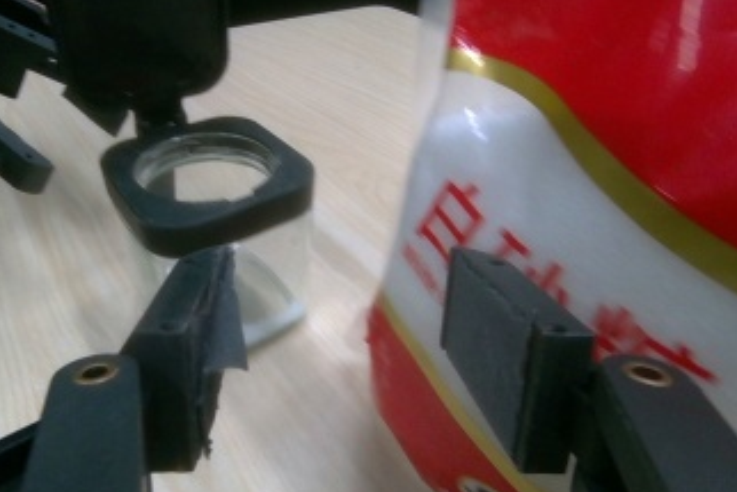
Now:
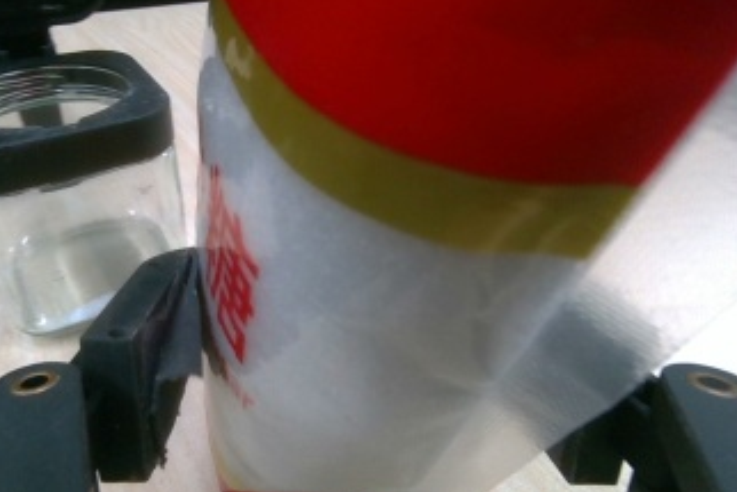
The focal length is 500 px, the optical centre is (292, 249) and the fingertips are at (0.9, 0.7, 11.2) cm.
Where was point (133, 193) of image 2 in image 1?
[278, 245]
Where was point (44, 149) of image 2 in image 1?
[234, 218]
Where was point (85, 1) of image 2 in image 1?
[211, 75]
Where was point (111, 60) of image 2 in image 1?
[242, 127]
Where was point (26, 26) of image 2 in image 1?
[161, 98]
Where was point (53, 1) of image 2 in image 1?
[184, 77]
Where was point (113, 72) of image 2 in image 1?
[248, 138]
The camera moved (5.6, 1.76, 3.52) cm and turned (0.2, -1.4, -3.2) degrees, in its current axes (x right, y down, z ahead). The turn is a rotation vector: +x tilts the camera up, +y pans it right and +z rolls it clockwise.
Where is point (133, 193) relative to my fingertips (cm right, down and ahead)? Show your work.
Match in image 1: (278, 245)
Lens distortion: small
Without the rotation = (278, 245) rotated by (-0.2, 1.4, 3.2) degrees = (290, 246)
Shift in x = 290 − 133 = 157 px
Pixels from centre = 290 − 292 = -2 px
Depth = (focal length × move right − pixels from centre × move ahead) ÷ shift = (500 × 5.6 − (-2) × 3.52) ÷ 157 = (2800 − (-7.04)) ÷ 157 = 2807.04 ÷ 157 = 17.9 cm
Right of the camera = (x − centre x) × depth ÷ focal length = (133 − 292) × 17.9 ÷ 500 = -5.7 cm
Down from the camera = (y − centre y) × depth ÷ focal length = (193 − 249) × 17.9 ÷ 500 = -2.0 cm
Offset = (right, down, depth) − fingertips = (-5.7, -2.0, 17.9) − (0.9, 0.7, 11.2) = (-6.6, -2.7, 6.7) cm
Would the fingertips close on that exact spot? no
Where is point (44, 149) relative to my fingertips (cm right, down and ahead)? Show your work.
Match in image 1: (234, 218)
Lens distortion: small
Without the rotation = (234, 218) rotated by (-0.2, 1.4, 3.2) degrees = (248, 217)
Shift in x = 248 − 44 = 204 px
Pixels from centre = 248 − 292 = -44 px
Depth = (focal length × move right − pixels from centre × move ahead) ÷ shift = (500 × 5.6 − (-44) × 3.52) ÷ 204 = (2800 − (-154.88)) ÷ 204 = 2954.88 ÷ 204 = 14.5 cm
Right of the camera = (x − centre x) × depth ÷ focal length = (44 − 292) × 14.5 ÷ 500 = -7.2 cm
Down from the camera = (y − centre y) × depth ÷ focal length = (149 − 249) × 14.5 ÷ 500 = -2.9 cm
Offset = (right, down, depth) − fingertips = (-7.2, -2.9, 14.5) − (0.9, 0.7, 11.2) = (-8.1, -3.6, 3.3) cm
Would the fingertips close on that exact spot? no
